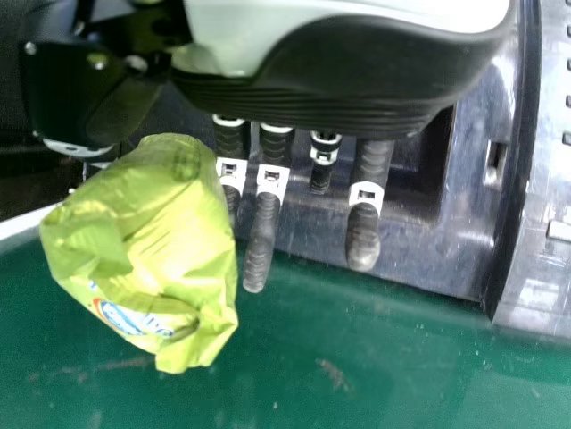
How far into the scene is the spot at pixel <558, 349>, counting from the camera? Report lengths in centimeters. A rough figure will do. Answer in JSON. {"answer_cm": 14}
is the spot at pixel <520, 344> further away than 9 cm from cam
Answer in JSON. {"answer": true}
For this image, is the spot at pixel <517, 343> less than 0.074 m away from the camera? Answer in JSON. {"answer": false}
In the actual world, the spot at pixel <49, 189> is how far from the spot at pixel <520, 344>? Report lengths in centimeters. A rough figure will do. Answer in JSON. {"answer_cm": 33}
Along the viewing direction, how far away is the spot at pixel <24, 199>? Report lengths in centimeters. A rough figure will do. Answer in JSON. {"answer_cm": 19}
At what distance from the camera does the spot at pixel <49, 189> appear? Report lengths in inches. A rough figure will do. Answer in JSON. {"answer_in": 8}
